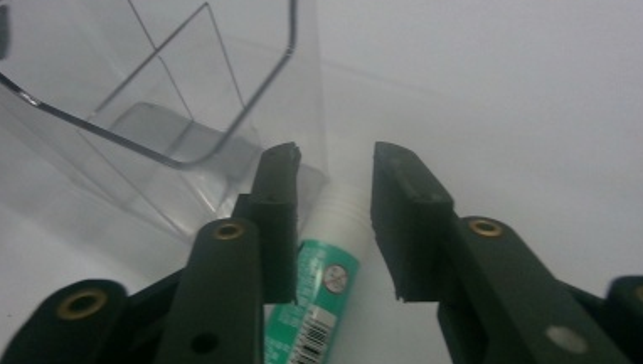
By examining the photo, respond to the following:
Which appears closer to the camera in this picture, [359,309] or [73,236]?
[359,309]

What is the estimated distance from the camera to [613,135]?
18.0cm

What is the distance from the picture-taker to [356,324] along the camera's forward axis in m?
0.14

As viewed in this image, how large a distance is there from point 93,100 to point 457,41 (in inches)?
7.93

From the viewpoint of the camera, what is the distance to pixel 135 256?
0.16 meters

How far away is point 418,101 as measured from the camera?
0.20 m

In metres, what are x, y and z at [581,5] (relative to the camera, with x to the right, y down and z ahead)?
(0.163, -0.110, 0.232)

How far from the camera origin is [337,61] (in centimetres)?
21.8

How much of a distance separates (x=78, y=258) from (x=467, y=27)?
9.75 inches

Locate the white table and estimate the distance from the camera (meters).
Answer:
(542, 101), 0.193 meters

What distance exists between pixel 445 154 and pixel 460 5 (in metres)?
0.12

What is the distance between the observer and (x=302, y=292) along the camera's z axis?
12.4 centimetres

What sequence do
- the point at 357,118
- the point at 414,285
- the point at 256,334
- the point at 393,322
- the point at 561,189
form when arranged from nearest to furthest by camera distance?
the point at 256,334, the point at 414,285, the point at 393,322, the point at 561,189, the point at 357,118

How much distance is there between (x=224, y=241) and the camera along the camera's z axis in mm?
70

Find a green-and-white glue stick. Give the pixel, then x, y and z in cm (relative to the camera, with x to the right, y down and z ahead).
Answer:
(315,295), at (-0.2, 3.8, 12.3)

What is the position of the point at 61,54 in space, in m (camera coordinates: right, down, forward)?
(-0.103, -0.050, 0.139)

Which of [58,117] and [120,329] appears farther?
[58,117]

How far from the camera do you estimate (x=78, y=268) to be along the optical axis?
0.524 feet
